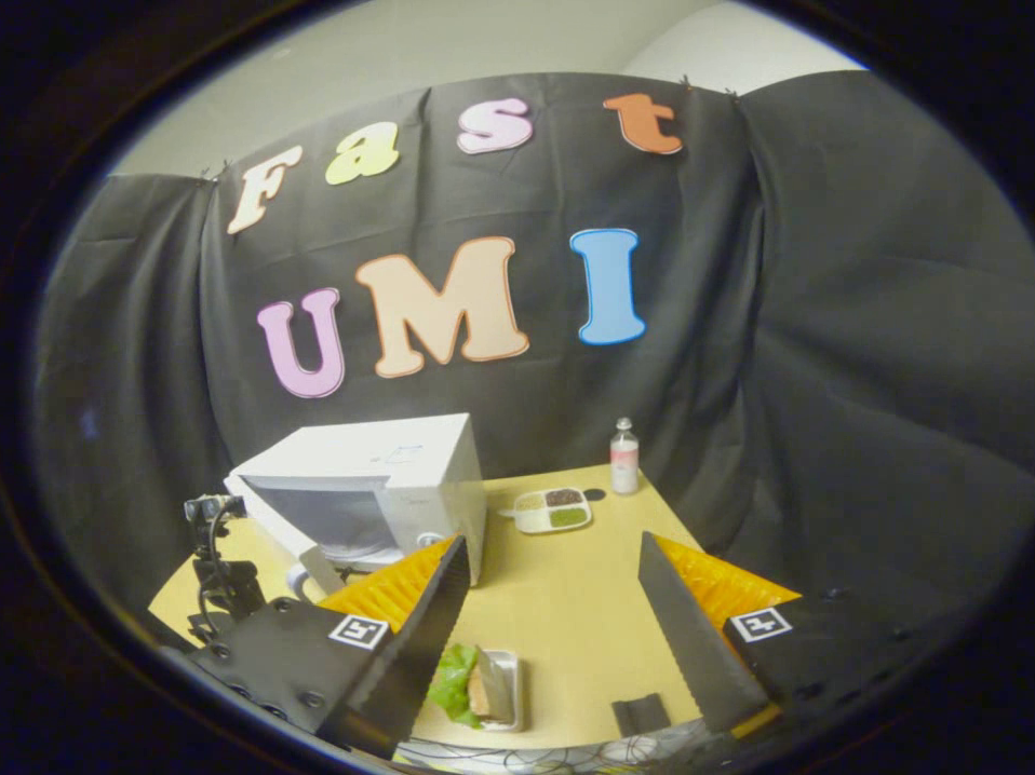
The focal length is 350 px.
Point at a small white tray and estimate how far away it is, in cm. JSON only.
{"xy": [533, 516], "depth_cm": 69.6}
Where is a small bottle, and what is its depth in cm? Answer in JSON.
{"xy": [623, 446], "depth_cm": 70.8}
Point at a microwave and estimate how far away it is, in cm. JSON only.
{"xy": [364, 476], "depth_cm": 43.5}
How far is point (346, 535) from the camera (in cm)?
56.6
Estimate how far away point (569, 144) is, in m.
0.604
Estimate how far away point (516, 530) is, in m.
0.660
